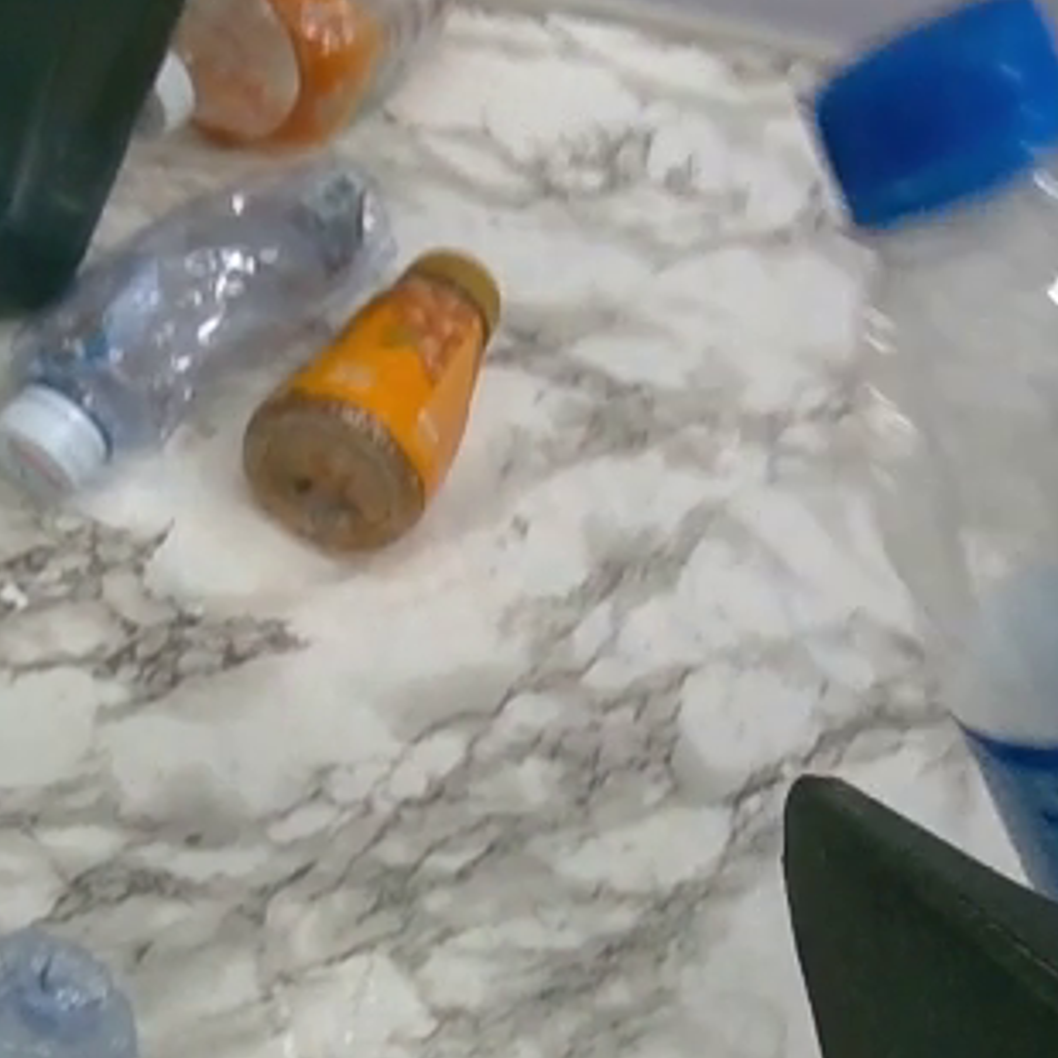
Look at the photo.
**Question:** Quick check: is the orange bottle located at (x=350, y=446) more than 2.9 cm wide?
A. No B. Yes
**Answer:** B

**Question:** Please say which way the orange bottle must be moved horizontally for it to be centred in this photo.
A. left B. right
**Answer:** B

